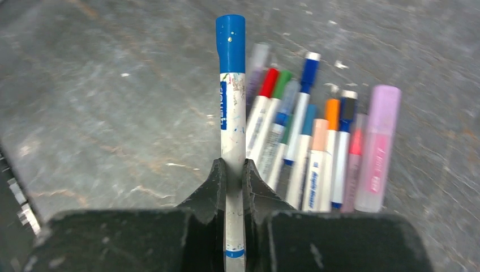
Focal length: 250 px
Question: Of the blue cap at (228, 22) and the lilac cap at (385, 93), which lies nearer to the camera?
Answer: The blue cap

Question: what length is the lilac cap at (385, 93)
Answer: Approx. 0.04 m

